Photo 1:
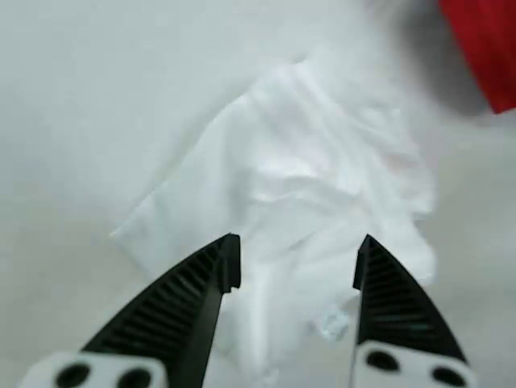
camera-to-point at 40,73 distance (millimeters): 227
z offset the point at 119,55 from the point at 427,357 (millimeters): 146
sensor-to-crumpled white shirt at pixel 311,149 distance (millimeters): 225
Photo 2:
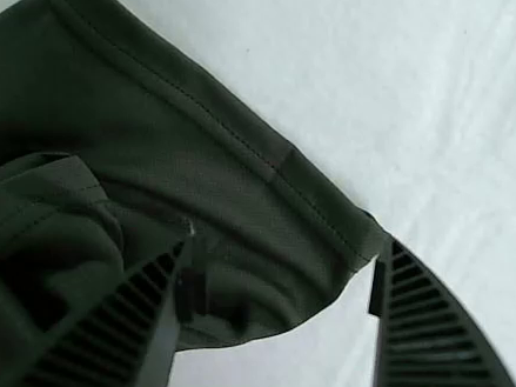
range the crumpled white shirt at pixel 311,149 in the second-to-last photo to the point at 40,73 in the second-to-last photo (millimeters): 174
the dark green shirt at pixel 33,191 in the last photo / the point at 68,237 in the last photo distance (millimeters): 19
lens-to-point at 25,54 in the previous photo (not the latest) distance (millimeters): 225
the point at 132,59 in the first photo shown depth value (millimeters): 221
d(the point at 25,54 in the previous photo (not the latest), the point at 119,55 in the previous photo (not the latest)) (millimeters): 60
